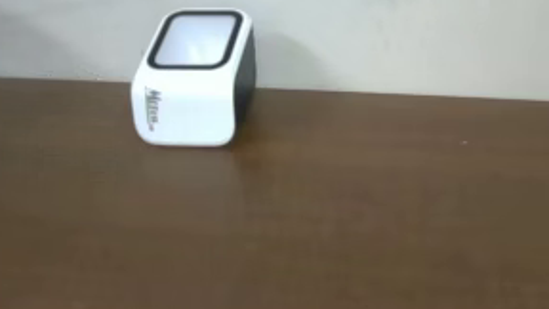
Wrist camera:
Depth of the spot at pixel (56,182) from the viewer? [inches] 20.6 inches
depth from camera for the spot at pixel (58,226)
[inches] 18.4 inches
The spot at pixel (481,163) — depth? [inches] 19.3 inches
What's the range from the camera to the spot at pixel (77,243)? [inches] 17.5 inches
distance from camera to the spot at pixel (386,239)? [inches] 16.3 inches
Distance from camera to the spot at pixel (439,277): does it exceed 7 inches? yes
Where along the depth axis is the spot at pixel (412,264), counting from the camera? [inches] 15.3 inches
So how far is the spot at pixel (56,182) from the spot at pixel (439,277)? [inches] 12.5 inches
